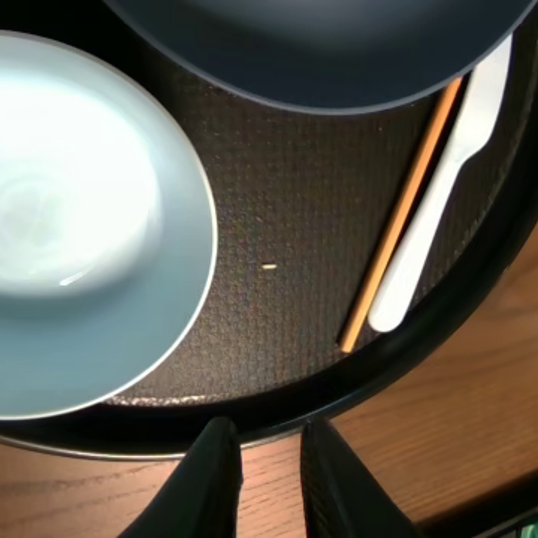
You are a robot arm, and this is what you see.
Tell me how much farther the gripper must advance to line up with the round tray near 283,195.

14.1 cm

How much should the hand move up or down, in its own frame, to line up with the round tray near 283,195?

0.6 cm up

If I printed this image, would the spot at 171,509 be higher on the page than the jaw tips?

no

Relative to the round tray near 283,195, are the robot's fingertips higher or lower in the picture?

lower

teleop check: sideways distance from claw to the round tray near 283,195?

0.6 cm right

